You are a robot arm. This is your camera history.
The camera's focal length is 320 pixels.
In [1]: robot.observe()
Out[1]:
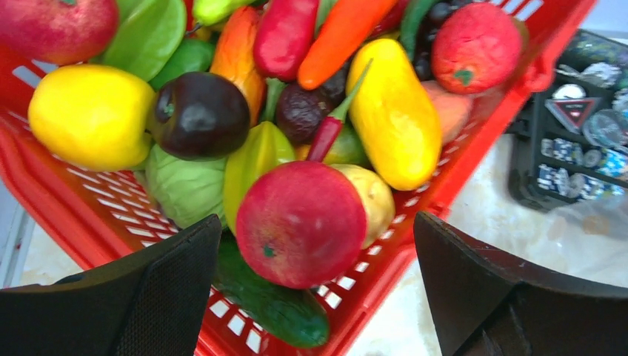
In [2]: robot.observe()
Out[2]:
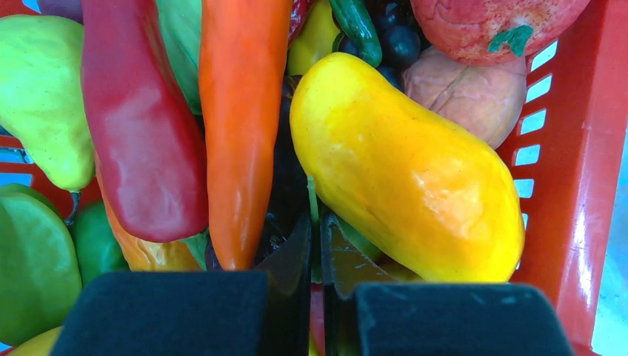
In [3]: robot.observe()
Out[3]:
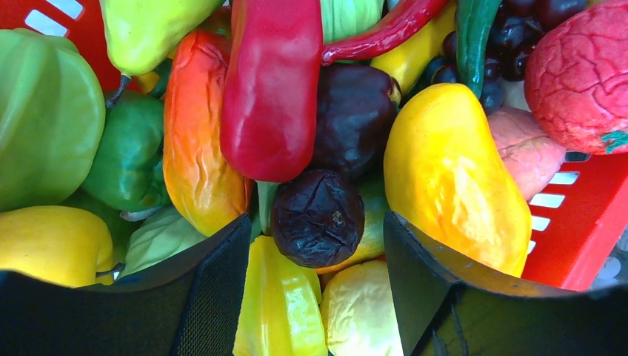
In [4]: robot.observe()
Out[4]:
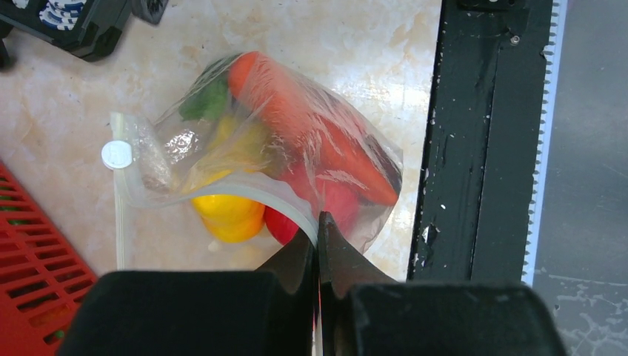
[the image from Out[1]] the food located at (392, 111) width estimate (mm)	59
